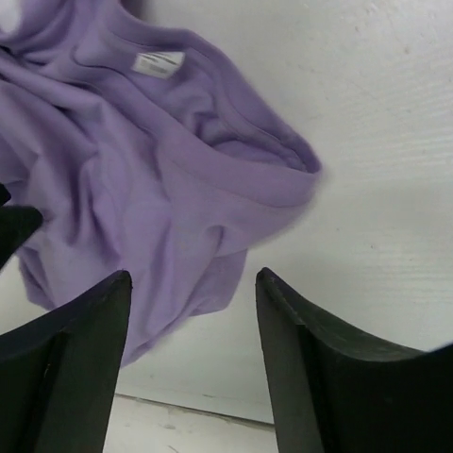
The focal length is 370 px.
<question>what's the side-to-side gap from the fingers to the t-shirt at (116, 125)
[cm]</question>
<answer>5.1 cm left</answer>
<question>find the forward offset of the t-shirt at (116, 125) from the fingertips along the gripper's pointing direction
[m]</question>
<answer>0.123 m</answer>
